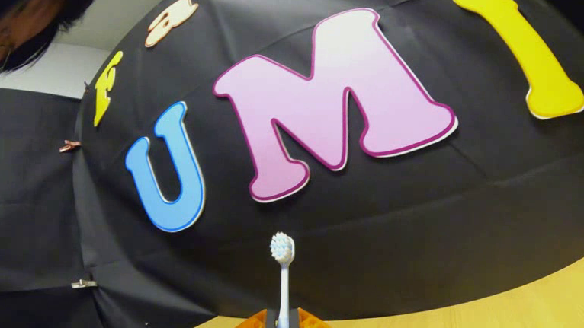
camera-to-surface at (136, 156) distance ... 59.6cm.
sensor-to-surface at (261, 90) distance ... 42.2cm.
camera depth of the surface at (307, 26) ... 38.6cm.
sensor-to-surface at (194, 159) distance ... 49.7cm.
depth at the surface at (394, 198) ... 33.5cm.
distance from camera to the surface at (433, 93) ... 29.9cm.
